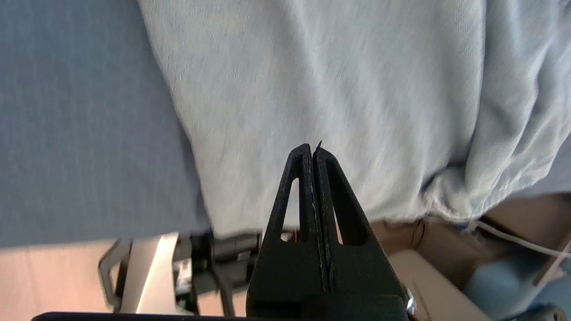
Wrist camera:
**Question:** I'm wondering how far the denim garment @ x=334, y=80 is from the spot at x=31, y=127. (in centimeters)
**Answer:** It's about 17.0 centimeters.

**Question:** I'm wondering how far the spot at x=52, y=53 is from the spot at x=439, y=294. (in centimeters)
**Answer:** It's about 123.3 centimeters.

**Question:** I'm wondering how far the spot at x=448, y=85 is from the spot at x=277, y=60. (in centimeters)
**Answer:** It's about 14.5 centimeters.

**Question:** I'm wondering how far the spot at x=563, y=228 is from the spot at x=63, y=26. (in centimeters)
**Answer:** It's about 140.7 centimeters.

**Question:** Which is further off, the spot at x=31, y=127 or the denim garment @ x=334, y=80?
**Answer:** The denim garment @ x=334, y=80 is the farther one.

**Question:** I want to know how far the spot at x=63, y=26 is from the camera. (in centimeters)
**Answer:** Depth: 12.4 centimeters.

